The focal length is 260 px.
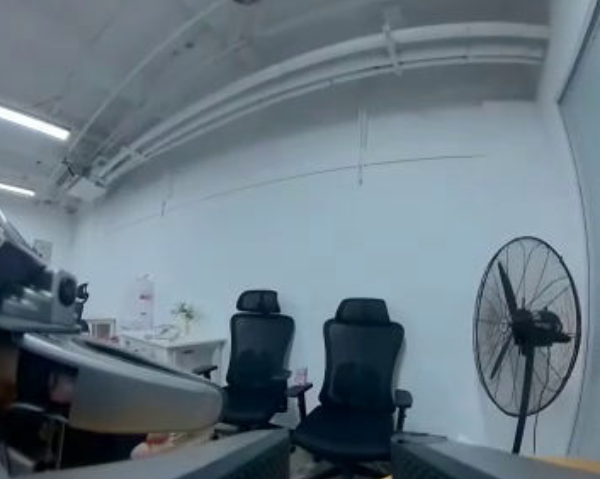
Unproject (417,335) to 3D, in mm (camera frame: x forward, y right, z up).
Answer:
(1448, 754, -598)

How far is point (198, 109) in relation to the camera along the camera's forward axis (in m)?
2.35

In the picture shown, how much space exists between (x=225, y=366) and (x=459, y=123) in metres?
2.84

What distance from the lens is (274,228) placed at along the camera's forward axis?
2242mm

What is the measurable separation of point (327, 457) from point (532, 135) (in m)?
2.42

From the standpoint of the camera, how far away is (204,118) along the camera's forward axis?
2.42 m

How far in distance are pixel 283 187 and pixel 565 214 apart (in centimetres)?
213.8

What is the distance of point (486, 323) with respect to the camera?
1.14m

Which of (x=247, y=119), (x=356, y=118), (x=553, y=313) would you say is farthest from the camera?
(x=247, y=119)

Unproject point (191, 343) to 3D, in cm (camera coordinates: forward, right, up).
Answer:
(198.8, -94.5, -83.8)

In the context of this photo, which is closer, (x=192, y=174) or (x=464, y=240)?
(x=464, y=240)

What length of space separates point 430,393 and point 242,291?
1747 mm

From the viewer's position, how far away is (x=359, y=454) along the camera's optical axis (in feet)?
2.92

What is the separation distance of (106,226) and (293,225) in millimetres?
4196

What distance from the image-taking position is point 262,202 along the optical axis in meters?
2.39

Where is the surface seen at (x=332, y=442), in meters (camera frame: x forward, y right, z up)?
(0.971, 0.132, -0.967)

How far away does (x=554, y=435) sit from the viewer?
0.69 m

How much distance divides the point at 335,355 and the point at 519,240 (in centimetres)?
124.7

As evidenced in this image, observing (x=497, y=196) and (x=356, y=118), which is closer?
(x=497, y=196)

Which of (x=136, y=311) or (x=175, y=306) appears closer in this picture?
(x=175, y=306)

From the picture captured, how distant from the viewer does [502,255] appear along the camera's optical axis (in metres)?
1.05

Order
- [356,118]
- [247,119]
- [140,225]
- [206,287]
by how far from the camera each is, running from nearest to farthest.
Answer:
[356,118], [206,287], [247,119], [140,225]

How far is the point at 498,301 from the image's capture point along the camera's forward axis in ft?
3.38
